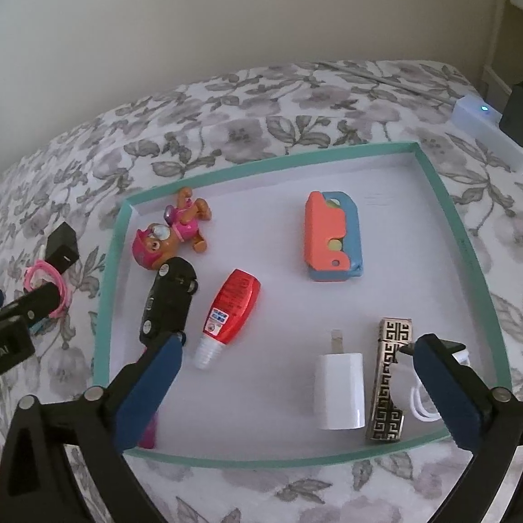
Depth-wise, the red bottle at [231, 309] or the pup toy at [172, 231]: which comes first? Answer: The red bottle
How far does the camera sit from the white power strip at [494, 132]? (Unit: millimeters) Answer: Approx. 235 millimeters
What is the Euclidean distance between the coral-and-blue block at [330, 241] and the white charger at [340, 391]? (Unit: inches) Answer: Approx. 4.1 inches
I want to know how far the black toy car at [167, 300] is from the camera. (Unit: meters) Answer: Approx. 0.186 meters
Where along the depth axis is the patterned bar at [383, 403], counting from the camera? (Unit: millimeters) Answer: Approx. 146 millimeters
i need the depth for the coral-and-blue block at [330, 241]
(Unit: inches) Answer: Approx. 7.8 inches
